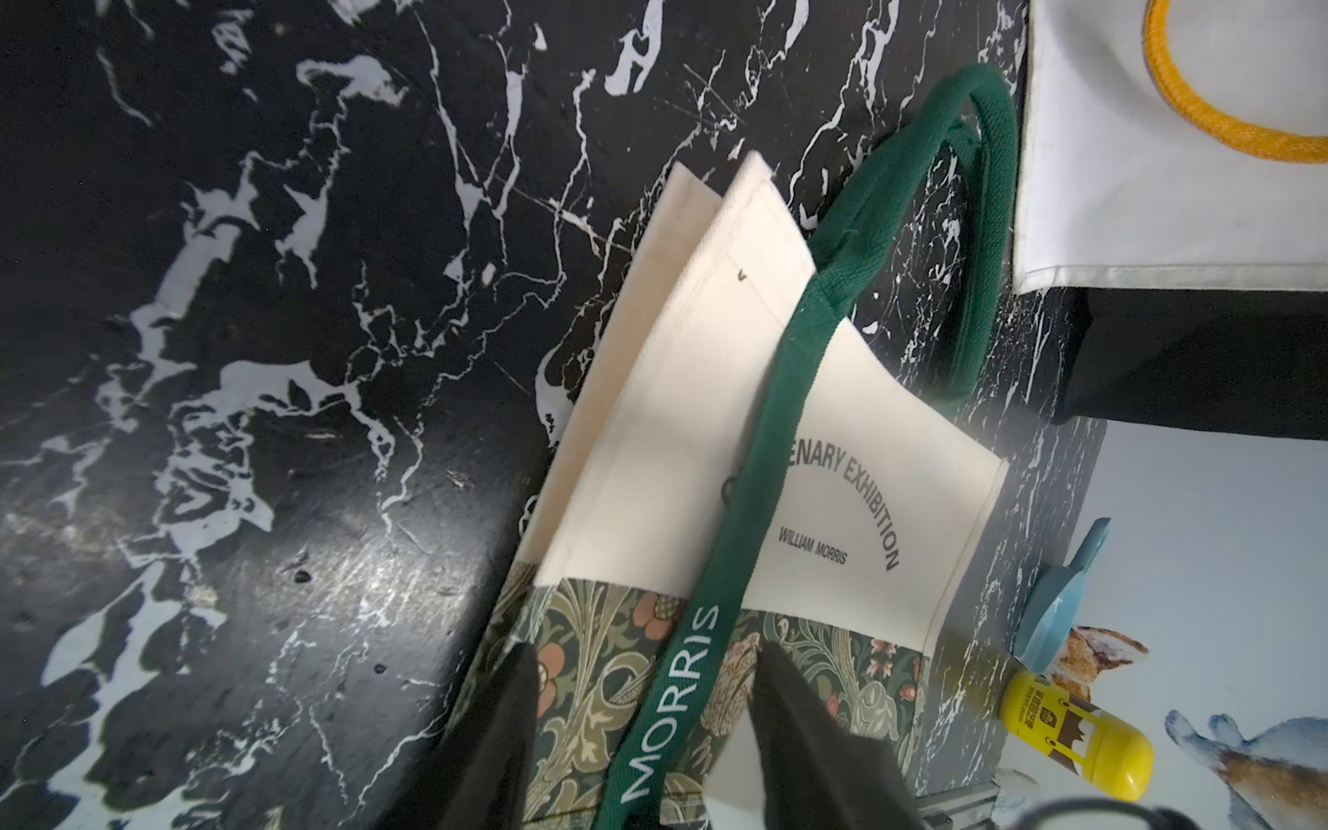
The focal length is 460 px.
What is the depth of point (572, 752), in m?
0.179
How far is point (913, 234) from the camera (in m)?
0.277
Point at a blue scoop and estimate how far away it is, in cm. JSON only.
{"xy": [1058, 592], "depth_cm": 54.3}
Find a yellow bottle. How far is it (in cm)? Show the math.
Pixel: (1086, 739)
Edges: (1060, 763), (1096, 707)
Size in pixels = sqrt((1096 - 1060)^2 + (763 - 707)^2) = 67 px
Real size ≈ 7.0 cm
Distance from the camera = focal length * real size / size in pixels = 460 * 7.0 / 67 = 48.1 cm
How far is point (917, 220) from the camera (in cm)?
27.8
